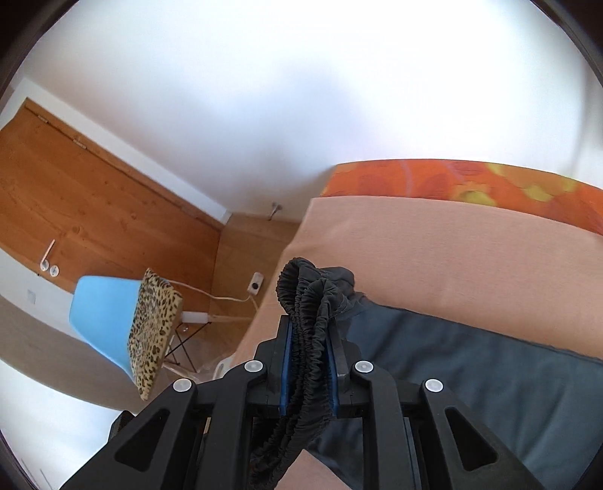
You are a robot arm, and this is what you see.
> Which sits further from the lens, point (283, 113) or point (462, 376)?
point (283, 113)
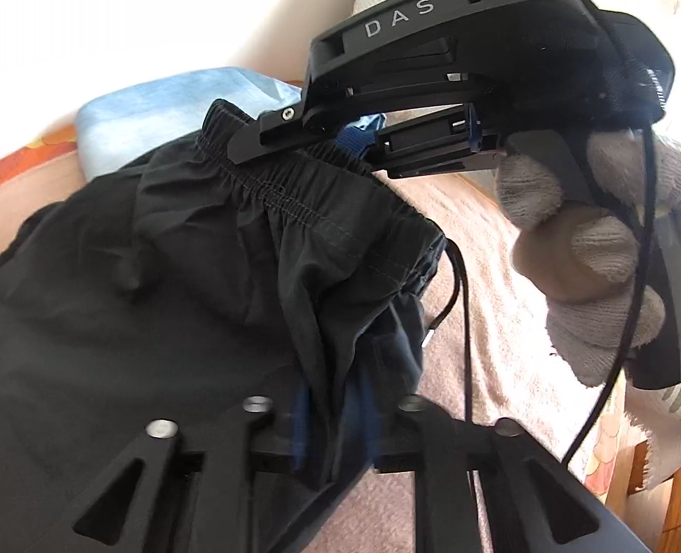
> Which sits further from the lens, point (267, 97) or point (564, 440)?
point (267, 97)
